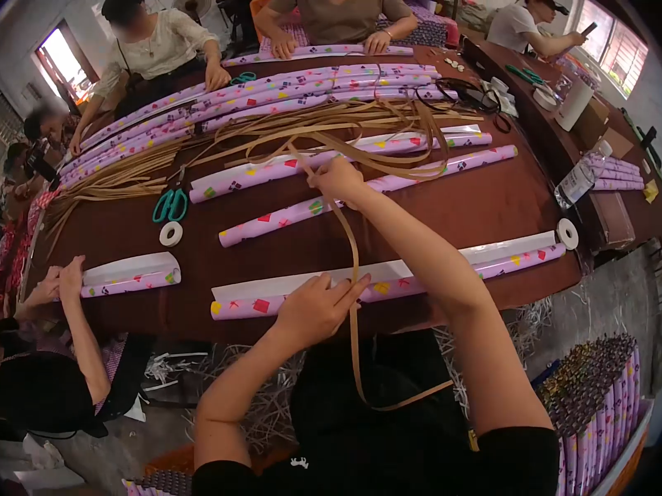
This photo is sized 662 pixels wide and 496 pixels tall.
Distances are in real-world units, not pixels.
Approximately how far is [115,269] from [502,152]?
92.7cm

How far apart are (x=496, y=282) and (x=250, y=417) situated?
1.096m

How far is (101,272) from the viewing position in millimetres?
411

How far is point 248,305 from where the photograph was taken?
0.365 metres

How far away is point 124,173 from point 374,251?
705 mm

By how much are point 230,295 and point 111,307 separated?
44.4cm

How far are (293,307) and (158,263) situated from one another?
0.285 metres

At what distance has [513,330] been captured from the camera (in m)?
1.003

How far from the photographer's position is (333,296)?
1.131 feet

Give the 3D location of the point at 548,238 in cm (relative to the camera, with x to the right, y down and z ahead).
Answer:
(47.3, -2.2, 40.0)

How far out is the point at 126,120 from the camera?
0.639 m

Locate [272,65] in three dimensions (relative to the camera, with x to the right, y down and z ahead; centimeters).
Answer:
(-19.9, -65.5, 72.0)

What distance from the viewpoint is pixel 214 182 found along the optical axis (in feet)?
1.494

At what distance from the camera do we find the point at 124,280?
38.8 cm

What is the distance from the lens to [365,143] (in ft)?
1.574

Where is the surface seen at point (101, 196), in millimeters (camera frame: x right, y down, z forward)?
(-655, -150, 494)

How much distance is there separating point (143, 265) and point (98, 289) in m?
0.161

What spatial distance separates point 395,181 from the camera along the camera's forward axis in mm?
442
